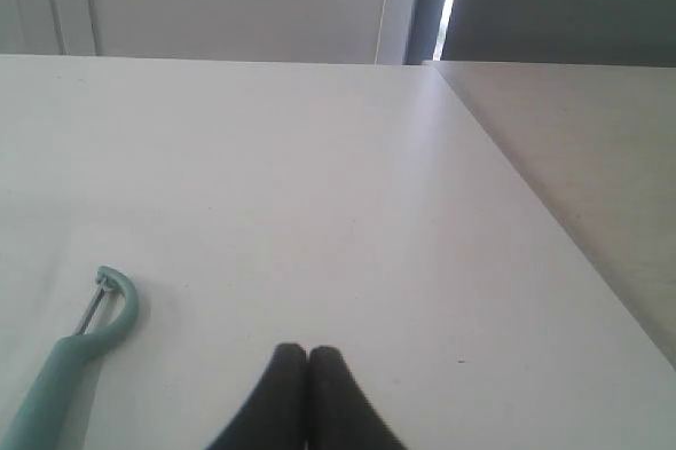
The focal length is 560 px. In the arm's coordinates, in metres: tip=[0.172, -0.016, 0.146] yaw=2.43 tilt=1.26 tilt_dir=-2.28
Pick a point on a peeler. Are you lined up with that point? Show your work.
Peeler: pixel (52, 403)
Going straight down, the gripper lands: below the image
Error right in the image ≈ -0.116 m
Error up in the image ≈ 0.087 m
Image right, in the arm's axes = (cos(yaw), sin(yaw)) = (cos(2.43), sin(2.43)) = (-0.757, 0.653)
Image up, in the arm's axes = (-sin(yaw), cos(yaw)) = (-0.653, -0.757)
Move = error right × image right + error up × image up = -0.116 × (-0.757, 0.653) + 0.087 × (-0.653, -0.757) = (0.031, -0.142) m
New position = tip + move = (0.172, -0.016) + (0.031, -0.142) = (0.203, -0.158) m
Length of the move = √(0.031² + (-0.142)²) = 0.145 m
Lined up (within 0.02 m)? 0.145 ≥ 0.02, so no
